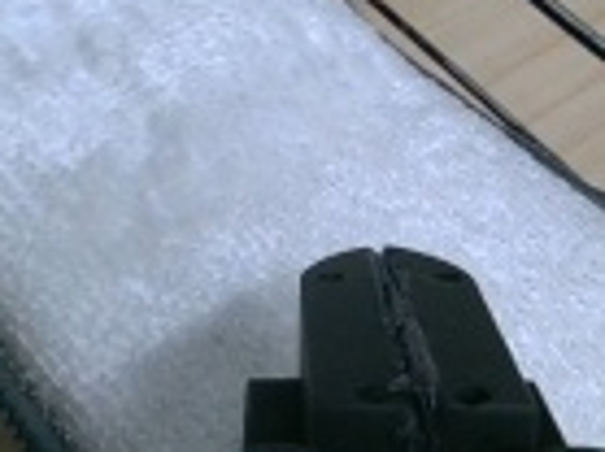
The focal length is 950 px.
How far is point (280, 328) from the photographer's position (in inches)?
4.93

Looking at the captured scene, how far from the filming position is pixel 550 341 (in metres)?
0.132

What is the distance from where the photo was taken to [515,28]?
9.27 inches

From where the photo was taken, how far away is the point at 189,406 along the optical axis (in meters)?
0.112

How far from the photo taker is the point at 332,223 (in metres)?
0.142

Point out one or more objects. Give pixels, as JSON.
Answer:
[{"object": "white sponge", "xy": [206, 158]}]

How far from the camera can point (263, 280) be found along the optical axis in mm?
130

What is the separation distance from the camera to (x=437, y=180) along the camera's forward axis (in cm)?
15.6

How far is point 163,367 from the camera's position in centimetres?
11.5
